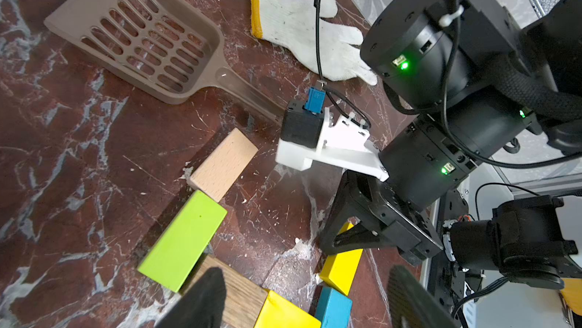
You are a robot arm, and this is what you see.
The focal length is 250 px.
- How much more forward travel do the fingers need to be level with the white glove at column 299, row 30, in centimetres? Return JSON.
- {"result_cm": 29.0}
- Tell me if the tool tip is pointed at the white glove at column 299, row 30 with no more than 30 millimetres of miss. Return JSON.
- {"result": false}
